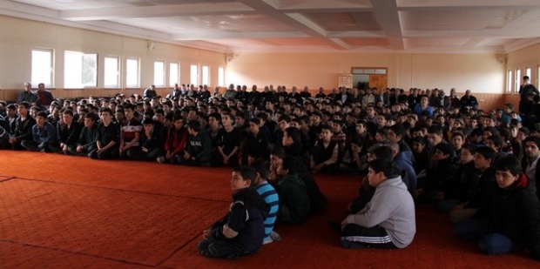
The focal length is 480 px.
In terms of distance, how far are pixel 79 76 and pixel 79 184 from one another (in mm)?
9703

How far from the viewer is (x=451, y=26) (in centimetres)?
1491

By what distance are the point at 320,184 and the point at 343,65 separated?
62.1ft

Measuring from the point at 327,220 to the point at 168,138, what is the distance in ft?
14.7

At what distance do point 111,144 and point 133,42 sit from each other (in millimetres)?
9725

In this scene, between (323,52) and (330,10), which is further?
(323,52)

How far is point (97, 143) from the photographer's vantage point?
884 centimetres

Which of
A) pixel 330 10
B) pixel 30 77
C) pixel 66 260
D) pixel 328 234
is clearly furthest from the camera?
pixel 30 77

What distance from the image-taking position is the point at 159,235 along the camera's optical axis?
14.7 ft

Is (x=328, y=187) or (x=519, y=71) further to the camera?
(x=519, y=71)

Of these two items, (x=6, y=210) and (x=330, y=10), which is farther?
(x=330, y=10)

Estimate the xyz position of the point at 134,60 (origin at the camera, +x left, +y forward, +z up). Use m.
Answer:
(5.07, 17.97, 2.77)

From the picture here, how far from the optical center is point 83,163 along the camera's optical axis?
327 inches

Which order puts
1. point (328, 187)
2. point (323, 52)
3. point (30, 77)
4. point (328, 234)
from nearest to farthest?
point (328, 234), point (328, 187), point (30, 77), point (323, 52)

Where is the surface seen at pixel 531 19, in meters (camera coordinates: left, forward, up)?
(-7.12, 13.05, 3.13)

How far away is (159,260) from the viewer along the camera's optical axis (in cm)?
386

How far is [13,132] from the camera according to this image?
9883 mm

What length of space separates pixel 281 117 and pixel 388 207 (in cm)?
458

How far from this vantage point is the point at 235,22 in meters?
15.1

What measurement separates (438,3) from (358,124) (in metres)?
4.02

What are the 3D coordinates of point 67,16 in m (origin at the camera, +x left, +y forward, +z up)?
(5.63, 13.33, 3.29)

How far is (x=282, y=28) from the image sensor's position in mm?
16344

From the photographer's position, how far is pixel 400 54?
963 inches
